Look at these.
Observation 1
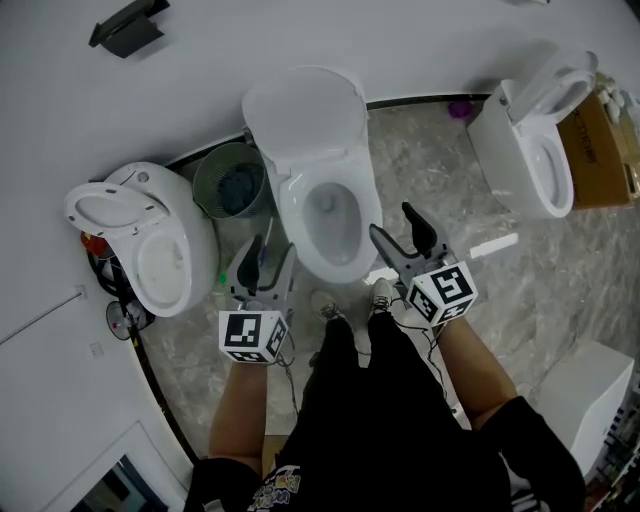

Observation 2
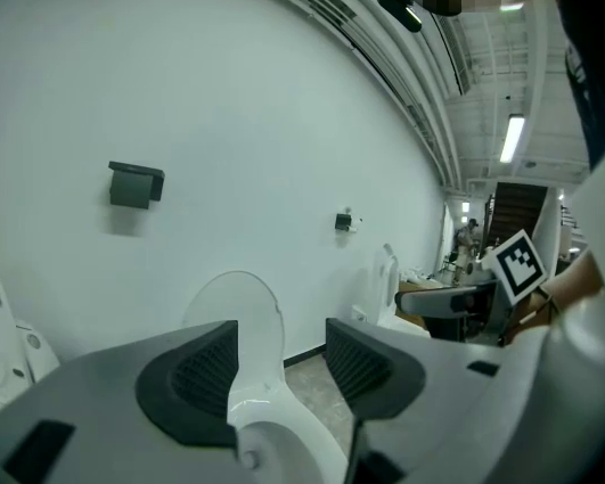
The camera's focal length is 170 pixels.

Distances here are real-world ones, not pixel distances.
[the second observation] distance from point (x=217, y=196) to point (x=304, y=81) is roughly 0.87 metres
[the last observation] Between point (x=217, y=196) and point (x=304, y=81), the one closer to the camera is point (x=217, y=196).
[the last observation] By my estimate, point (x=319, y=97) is 0.87 metres from the camera.
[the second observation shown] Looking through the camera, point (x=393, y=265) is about 1.17 metres away.
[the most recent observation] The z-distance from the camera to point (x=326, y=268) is 1.12 metres.
